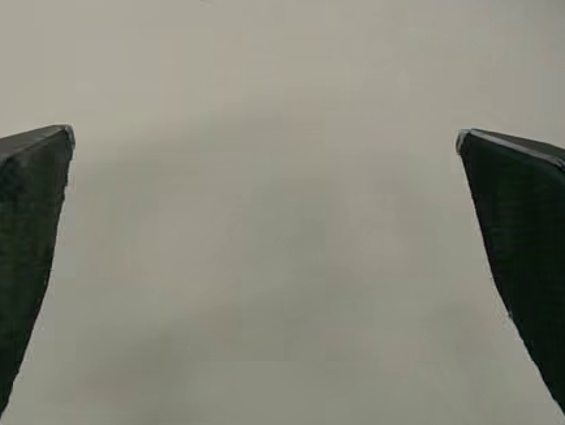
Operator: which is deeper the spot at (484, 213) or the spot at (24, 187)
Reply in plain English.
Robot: The spot at (484, 213) is farther.
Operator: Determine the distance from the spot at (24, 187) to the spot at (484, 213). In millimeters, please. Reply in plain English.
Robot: The distance is about 76 mm.
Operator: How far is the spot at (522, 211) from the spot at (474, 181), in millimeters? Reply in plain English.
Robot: The distance is about 17 mm.
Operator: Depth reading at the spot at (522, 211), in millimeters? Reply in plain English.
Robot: Roughly 81 mm from the viewpoint.
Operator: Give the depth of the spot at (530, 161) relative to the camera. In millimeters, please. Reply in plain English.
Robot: Somewhere near 79 mm.
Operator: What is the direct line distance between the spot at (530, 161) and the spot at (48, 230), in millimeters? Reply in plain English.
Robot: About 76 mm.
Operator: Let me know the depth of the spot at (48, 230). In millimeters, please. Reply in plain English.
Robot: 81 mm or so.
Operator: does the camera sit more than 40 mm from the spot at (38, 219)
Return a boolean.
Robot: True
